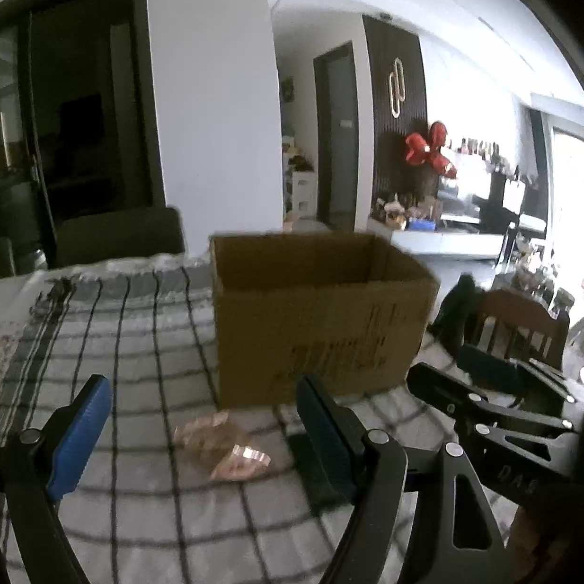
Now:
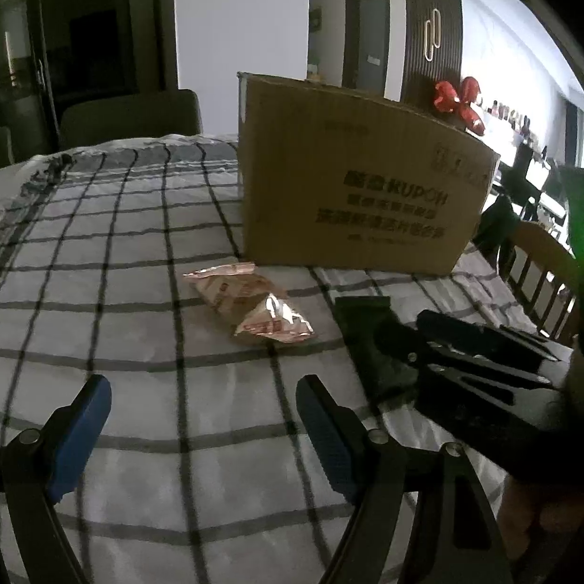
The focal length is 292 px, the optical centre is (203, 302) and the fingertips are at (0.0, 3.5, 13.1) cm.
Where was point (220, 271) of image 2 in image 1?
[201, 424]
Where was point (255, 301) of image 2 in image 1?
[224, 451]
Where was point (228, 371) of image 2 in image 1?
[209, 495]
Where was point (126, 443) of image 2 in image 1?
[143, 544]
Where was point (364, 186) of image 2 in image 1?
[308, 351]
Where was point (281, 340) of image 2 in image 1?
[244, 475]
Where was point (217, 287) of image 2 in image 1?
[197, 443]
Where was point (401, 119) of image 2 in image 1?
[335, 297]
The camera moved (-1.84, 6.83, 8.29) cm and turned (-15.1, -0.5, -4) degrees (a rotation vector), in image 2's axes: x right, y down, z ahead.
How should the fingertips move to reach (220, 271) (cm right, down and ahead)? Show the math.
Same point in image 1: (201, 424)
Lens distortion: too large to triangulate
Depth by eye ≈ 20.1 cm
Right of the camera = (x − centre x) × depth ÷ focal length = (220 − 203) × 20.1 ÷ 292 = 1.2 cm
Down from the camera = (y − centre y) × depth ÷ focal length = (271 − 302) × 20.1 ÷ 292 = -2.1 cm
From the fingertips = (right, down, depth) − fingertips = (1.2, -2.1, 20.1) − (0.0, 3.5, 13.1) = (1.2, -5.6, 7.0) cm
Between the fingers? no
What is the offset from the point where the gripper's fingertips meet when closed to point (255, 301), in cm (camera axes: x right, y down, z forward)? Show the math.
Same point in image 1: (224, 451)
Lens distortion: too large to triangulate
Depth by eye ≈ 17.0 cm
Right of the camera = (x − centre x) × depth ÷ focal length = (255 − 203) × 17.0 ÷ 292 = 3.0 cm
Down from the camera = (y − centre y) × depth ÷ focal length = (301 − 302) × 17.0 ÷ 292 = -0.1 cm
From the fingertips = (right, down, depth) − fingertips = (3.0, -0.1, 17.0) − (0.0, 3.5, 13.1) = (3.0, -3.6, 3.9) cm
Between the fingers? no
